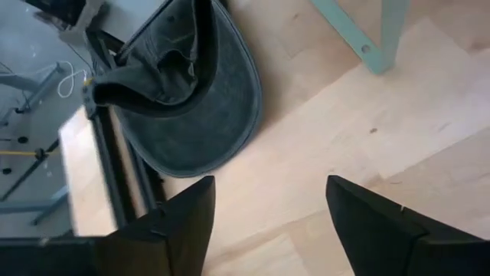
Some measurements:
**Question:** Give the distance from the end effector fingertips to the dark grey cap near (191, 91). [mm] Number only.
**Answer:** 198

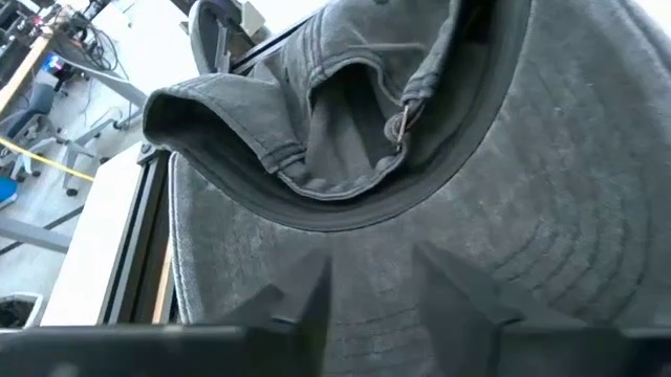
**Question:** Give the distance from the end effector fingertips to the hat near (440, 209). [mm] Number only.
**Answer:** 26

